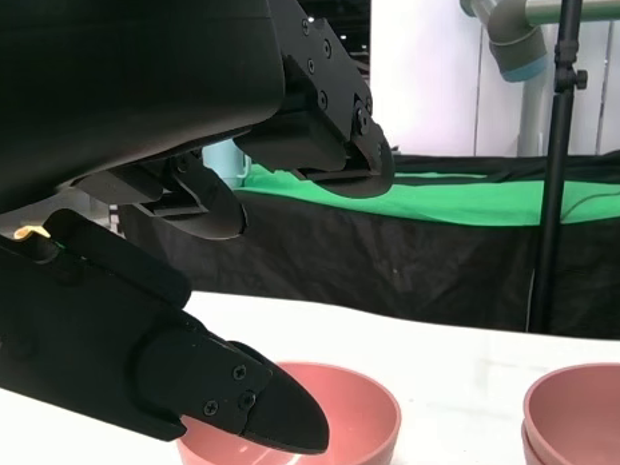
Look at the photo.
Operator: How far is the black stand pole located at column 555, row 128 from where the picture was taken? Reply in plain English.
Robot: Measured from the camera, the black stand pole located at column 555, row 128 is 717 mm away.
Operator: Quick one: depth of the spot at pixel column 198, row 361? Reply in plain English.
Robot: The spot at pixel column 198, row 361 lies at roughly 102 mm from the camera.
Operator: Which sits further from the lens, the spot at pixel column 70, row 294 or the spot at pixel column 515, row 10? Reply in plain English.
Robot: In this photo, of the spot at pixel column 515, row 10 and the spot at pixel column 70, row 294, the more distant one is the spot at pixel column 515, row 10.
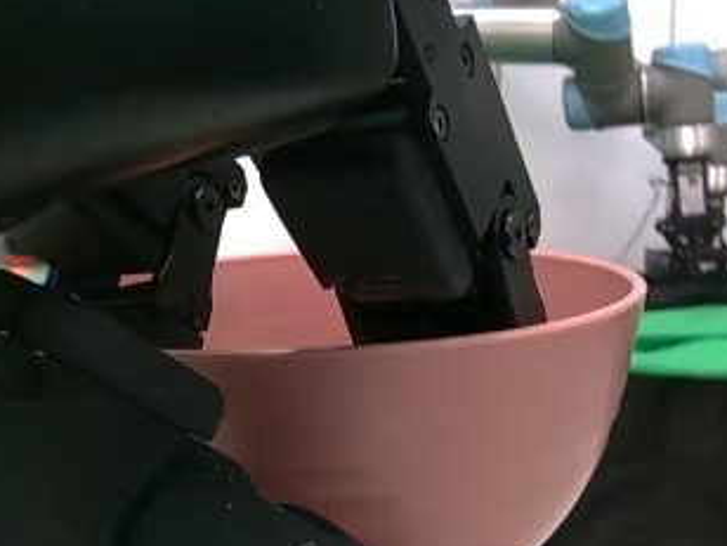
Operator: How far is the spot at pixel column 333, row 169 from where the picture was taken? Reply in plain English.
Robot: Measured from the camera, the spot at pixel column 333, row 169 is 119 mm away.
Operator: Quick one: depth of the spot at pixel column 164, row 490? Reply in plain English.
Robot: The spot at pixel column 164, row 490 lies at roughly 96 mm from the camera.
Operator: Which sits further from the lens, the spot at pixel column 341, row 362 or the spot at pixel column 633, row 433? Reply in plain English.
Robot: In this photo, of the spot at pixel column 633, row 433 and the spot at pixel column 341, row 362, the more distant one is the spot at pixel column 633, row 433.
